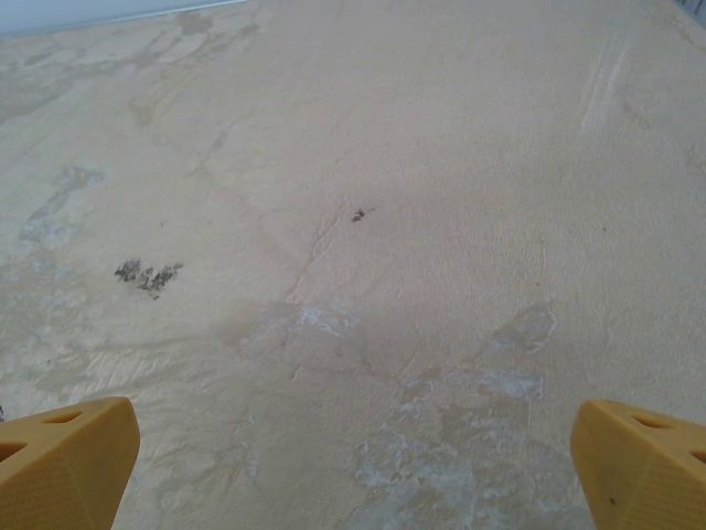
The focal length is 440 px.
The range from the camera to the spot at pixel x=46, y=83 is 31 centimeters.
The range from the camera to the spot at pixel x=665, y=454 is 7 centimeters.
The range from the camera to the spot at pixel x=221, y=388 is 16 centimeters.
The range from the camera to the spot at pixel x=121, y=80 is 30 centimeters.
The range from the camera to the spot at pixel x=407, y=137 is 23 centimeters.
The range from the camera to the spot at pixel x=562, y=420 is 14 centimeters.
